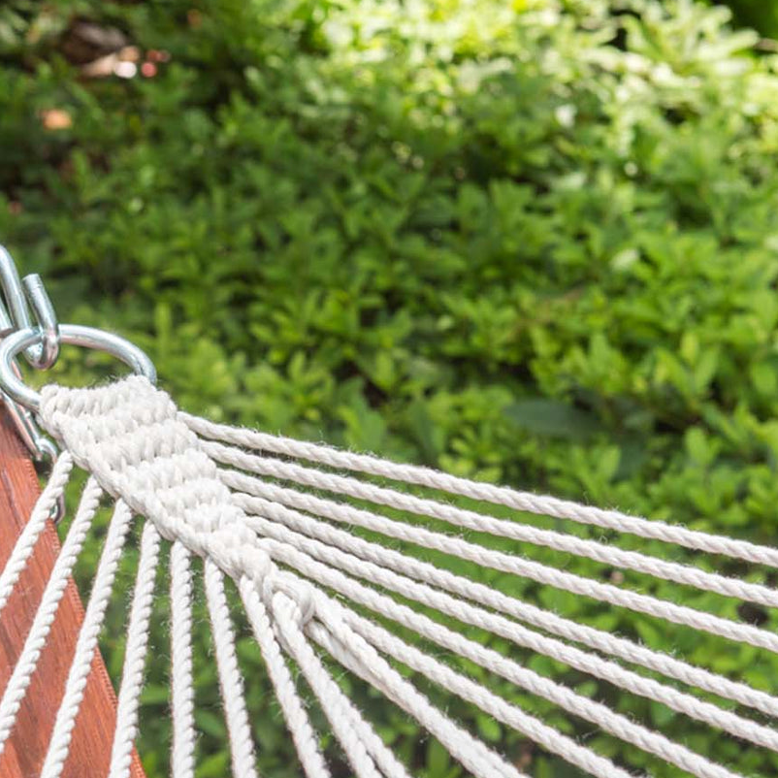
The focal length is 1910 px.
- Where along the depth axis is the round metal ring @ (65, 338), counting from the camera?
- 0.793 meters.
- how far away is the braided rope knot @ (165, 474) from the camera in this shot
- 0.770 meters.
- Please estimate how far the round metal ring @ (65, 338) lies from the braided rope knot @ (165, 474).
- 0.073 meters.
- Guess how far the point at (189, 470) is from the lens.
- 0.779 meters.
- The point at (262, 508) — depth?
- 0.788 meters.
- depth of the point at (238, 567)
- 0.747 meters.
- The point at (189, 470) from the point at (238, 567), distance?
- 0.052 meters.
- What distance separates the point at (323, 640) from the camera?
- 0.737 meters.
